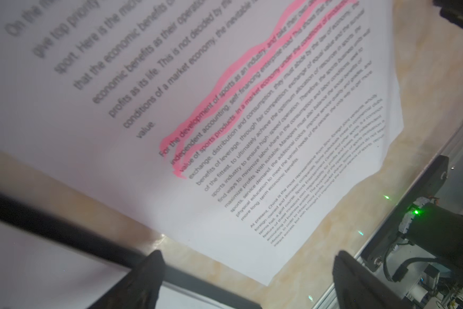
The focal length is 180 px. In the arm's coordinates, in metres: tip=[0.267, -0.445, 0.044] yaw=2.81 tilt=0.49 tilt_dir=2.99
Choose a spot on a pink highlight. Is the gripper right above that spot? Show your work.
Pink highlight: pixel (239, 63)
Going straight down, the gripper lands at: (224, 222)
Offset right in the image ≈ 0.011 m
Offset up in the image ≈ 0.091 m
Image right, in the arm's axes = (cos(yaw), sin(yaw)) = (cos(2.81), sin(2.81)) = (-0.946, 0.326)
Image up, in the arm's axes = (-sin(yaw), cos(yaw)) = (-0.326, -0.946)
Move = offset right × image right + offset up × image up = 0.011 × (-0.946, 0.326) + 0.091 × (-0.326, -0.946) = (-0.040, -0.082) m
Goal = tip + move = (0.267, -0.445) + (-0.040, -0.082) = (0.227, -0.527) m
Length of the move = √((-0.040)² + (-0.082)²) = 0.091 m
Lined up (within 0.02 m)? 0.091 ≥ 0.02, so no
